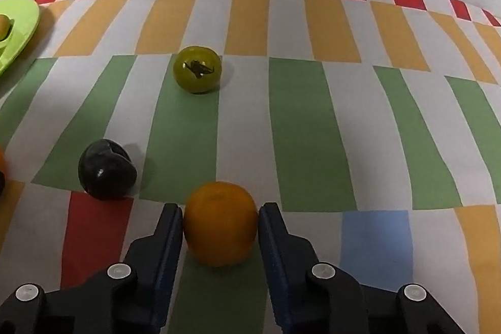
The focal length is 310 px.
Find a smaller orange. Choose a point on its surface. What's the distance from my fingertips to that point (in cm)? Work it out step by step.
Where the fingertips would meet: at (222, 214), depth: about 12.9 cm
Smaller orange: at (221, 221), depth: about 11.2 cm
Forward = object depth - fingertip depth = 11.2 - 12.9 = -1.7 cm
Right of the fingertips: about -0.1 cm
Down from the fingertips: about -0.2 cm
Distance = sqrt(forward^2 + right^2 + down^2) = sqrt((-1.7)^2 + (-0.1)^2 + (-0.2)^2) = 1.7 cm
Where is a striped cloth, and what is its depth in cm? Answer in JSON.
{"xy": [316, 134], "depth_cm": 17.1}
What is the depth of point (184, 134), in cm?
17.4
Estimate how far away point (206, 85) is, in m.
0.184
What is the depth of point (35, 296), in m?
0.062
